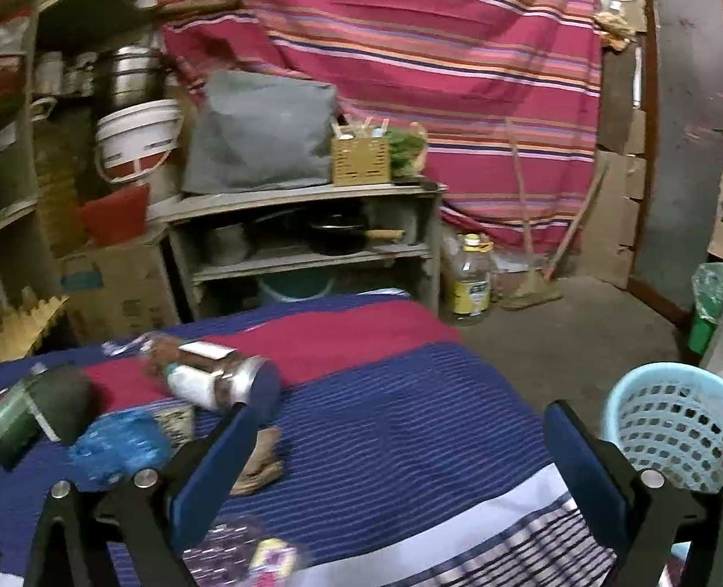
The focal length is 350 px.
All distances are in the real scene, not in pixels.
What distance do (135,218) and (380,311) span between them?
0.775 m

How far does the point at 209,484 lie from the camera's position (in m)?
0.074

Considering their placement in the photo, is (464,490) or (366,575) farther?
(464,490)

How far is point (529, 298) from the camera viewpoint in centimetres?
138.7

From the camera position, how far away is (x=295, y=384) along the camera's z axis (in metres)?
0.316

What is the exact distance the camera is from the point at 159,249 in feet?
2.448

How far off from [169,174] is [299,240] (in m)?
0.490

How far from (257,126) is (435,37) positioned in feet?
2.501

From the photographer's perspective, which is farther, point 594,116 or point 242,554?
point 594,116

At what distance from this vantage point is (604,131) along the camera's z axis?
132.2 centimetres

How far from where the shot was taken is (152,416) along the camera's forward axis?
0.218 metres

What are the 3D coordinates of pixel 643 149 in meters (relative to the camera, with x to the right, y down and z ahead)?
(1.308, -0.713, 1.168)

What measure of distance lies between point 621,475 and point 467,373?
25.6 centimetres

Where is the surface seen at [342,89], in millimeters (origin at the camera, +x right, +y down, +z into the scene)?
(-83, -717, 1087)

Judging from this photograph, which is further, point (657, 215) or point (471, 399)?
point (657, 215)

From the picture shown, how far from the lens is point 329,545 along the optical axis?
0.592 feet

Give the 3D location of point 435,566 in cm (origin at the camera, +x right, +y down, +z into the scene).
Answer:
(3.9, 16.3, 16.0)

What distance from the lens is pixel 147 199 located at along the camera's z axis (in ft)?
2.689

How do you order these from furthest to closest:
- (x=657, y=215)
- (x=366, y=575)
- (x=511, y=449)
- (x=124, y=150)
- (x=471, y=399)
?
(x=657, y=215) > (x=124, y=150) > (x=471, y=399) > (x=511, y=449) > (x=366, y=575)

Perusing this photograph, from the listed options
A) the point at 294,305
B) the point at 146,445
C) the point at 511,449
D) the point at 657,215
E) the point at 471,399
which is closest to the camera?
the point at 146,445

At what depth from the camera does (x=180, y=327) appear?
40.6 cm

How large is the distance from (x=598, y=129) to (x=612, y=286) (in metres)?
0.830

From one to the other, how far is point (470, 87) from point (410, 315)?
1177 millimetres
